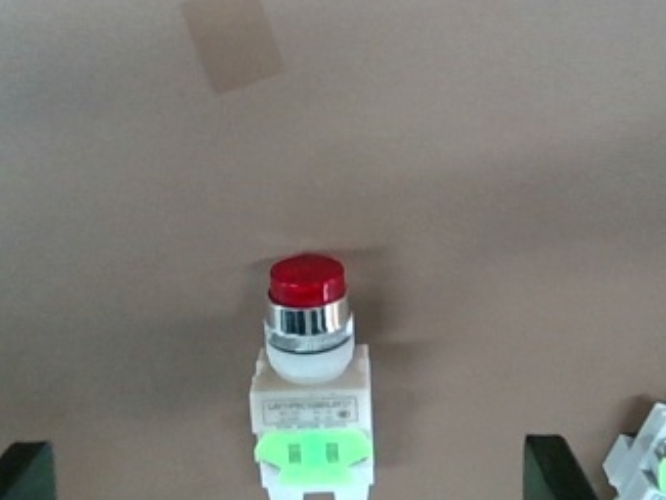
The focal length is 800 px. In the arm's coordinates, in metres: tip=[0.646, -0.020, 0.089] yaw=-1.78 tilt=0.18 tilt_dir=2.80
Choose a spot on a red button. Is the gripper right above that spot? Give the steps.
Red button: at (308, 384)
Going straight down, the gripper lands at: (315, 302)
Error right in the picture ≈ -0.003 m
Error up in the picture ≈ -0.028 m
Picture right, in the arm's axes = (cos(yaw), sin(yaw)) = (cos(-1.78), sin(-1.78)) = (-0.208, -0.978)
Picture up, in the arm's axes = (-sin(yaw), cos(yaw)) = (0.978, -0.208)
Move = error right · picture right + error up · picture up = -0.003 · (-0.208, -0.978) + (-0.028) · (0.978, -0.208) = (-0.027, 0.009) m
Target = tip + move = (0.646, -0.020) + (-0.027, 0.009) = (0.619, -0.011) m
Length of the move = √((-0.027)² + 0.009²) = 0.028 m
Lined up (within 0.02 m)? 0.028 ≥ 0.02, so no
